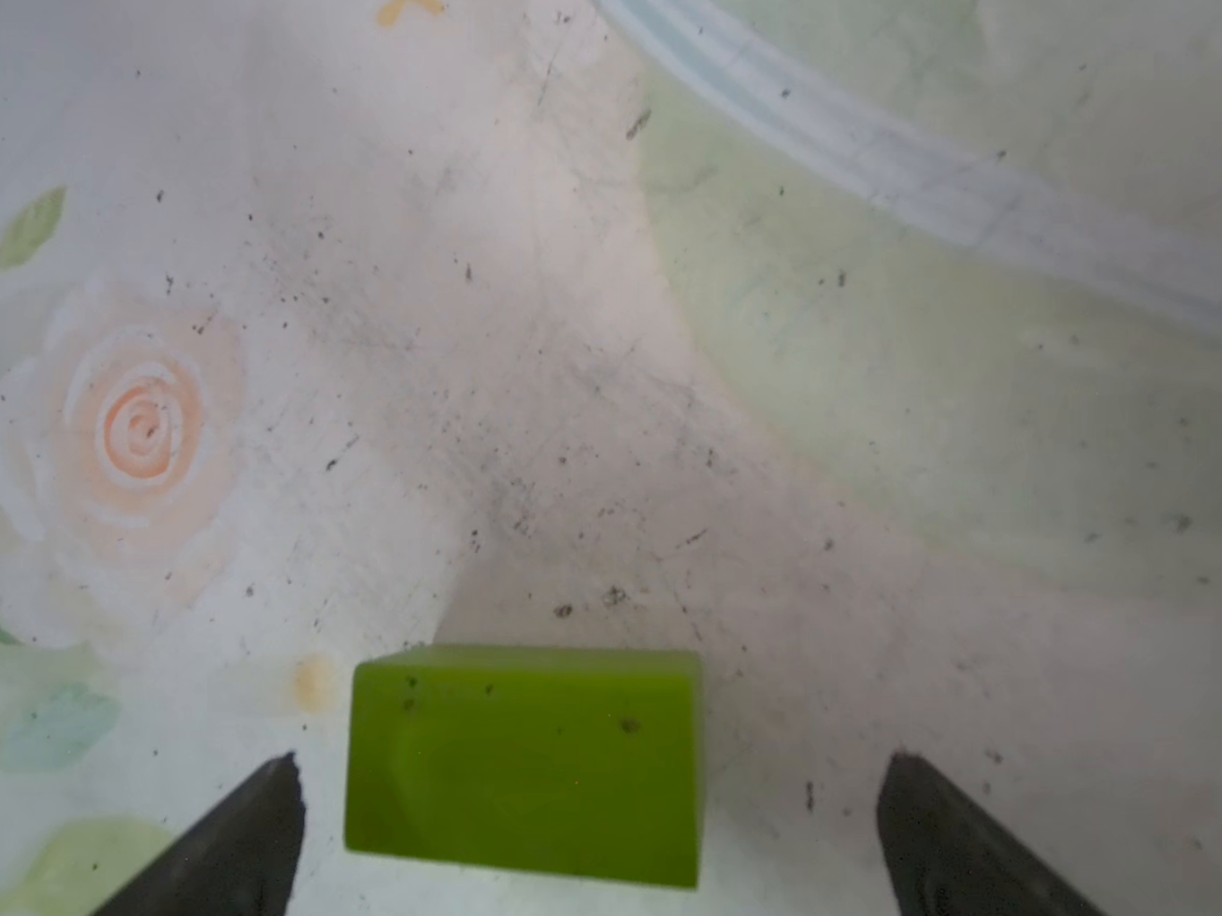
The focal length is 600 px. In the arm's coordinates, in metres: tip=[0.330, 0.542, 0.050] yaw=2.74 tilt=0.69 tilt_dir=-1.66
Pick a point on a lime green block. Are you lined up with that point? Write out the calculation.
Lime green block: at (522, 755)
Going straight down, the gripper lands at: (588, 789)
Offset right in the image ~ -0.010 m
Offset up in the image ~ 0.004 m
Image right, in the arm's axes = (cos(yaw), sin(yaw)) = (cos(2.74), sin(2.74)) = (-0.920, 0.391)
Image up, in the arm's axes = (-sin(yaw), cos(yaw)) = (-0.391, -0.920)
Move = offset right * image right + offset up * image up = -0.010 * (-0.920, 0.391) + 0.004 * (-0.391, -0.920) = (0.008, -0.008) m
Target = tip + move = (0.330, 0.542) + (0.008, -0.008) = (0.338, 0.534) m
Distance to move = sqrt(0.008**2 + (-0.008)**2) = 0.011 m
Lined up (within 0.02 m)? 0.011 < 0.02, so yes
